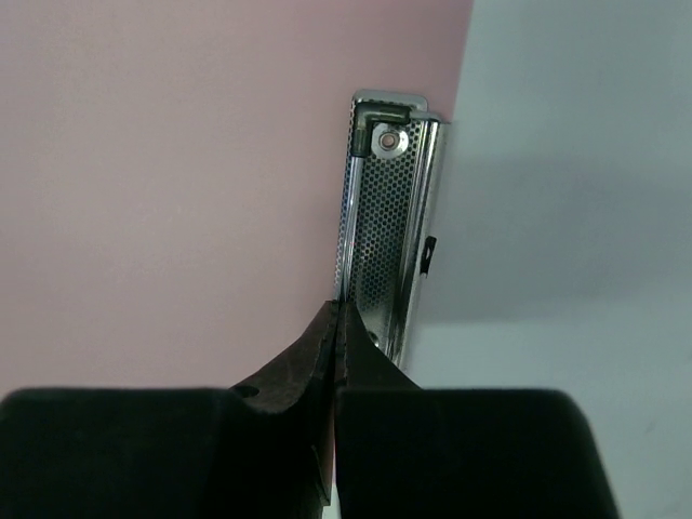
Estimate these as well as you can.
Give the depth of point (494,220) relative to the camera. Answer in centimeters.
Estimated at 14.4 cm.
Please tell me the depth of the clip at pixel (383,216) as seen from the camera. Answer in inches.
5.3 in or so.
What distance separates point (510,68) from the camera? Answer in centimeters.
That's 12.3 cm.
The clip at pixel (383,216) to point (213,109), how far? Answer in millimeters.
Roughly 60 mm.
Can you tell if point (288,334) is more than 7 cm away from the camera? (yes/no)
Yes.
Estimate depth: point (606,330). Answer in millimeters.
The camera is 167 mm from point (606,330).
